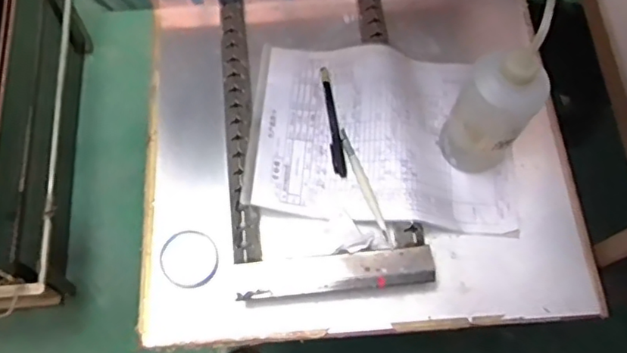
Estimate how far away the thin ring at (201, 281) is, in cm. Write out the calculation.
Opposite edges: (159, 259), (219, 259)
Physical size parallel to the image plane ≈ 6.1 cm
Size in the image = 219 − 159 = 60 px
Focal length ≈ 570 px
Depth = focal length × physical size ÷ size in the image = 570 × 6.1 ÷ 60 = 58.0 cm
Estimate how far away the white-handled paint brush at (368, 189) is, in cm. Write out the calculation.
Opposite edges: (339, 130), (394, 247)
Physical size parallel to the image plane ≈ 14.0 cm
Size in the image = √((394 − 339)² + (247 − 130)²) = 129 px
Depth = focal length × physical size ÷ size in the image = 570 × 14.0 ÷ 129 = 61.9 cm
